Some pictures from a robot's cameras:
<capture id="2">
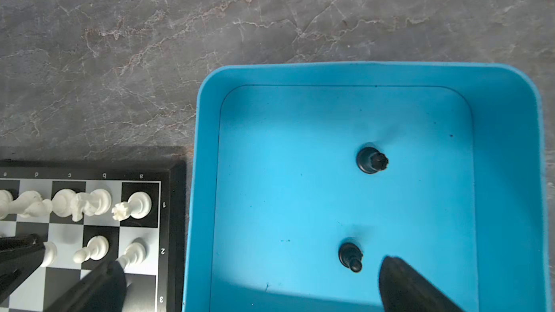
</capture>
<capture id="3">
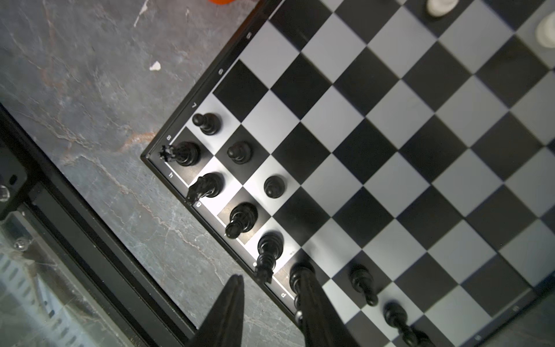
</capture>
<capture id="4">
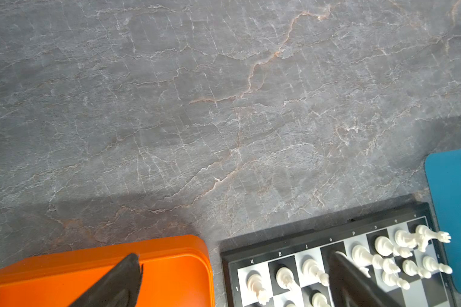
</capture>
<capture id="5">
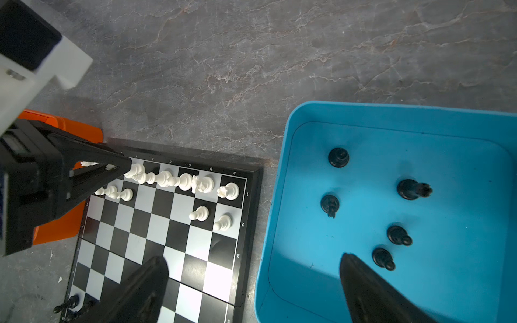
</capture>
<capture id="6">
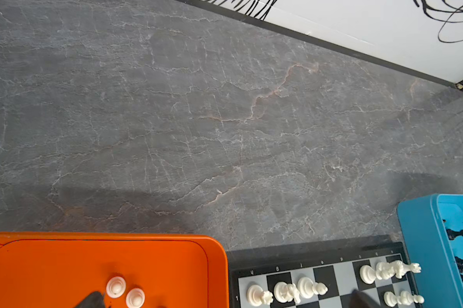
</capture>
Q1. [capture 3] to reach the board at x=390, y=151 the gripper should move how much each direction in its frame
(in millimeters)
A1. right 86 millimeters, up 39 millimeters, forward 65 millimeters

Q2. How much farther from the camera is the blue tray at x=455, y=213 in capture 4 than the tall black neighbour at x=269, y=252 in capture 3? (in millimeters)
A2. 133 millimeters

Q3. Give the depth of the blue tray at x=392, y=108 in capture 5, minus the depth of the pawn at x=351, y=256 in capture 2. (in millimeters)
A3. -44 millimeters

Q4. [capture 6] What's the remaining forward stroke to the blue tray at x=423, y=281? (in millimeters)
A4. 191 millimeters

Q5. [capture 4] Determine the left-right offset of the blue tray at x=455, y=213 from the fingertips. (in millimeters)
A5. right 288 millimeters

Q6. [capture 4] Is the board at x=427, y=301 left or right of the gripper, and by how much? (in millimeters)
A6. right 232 millimeters

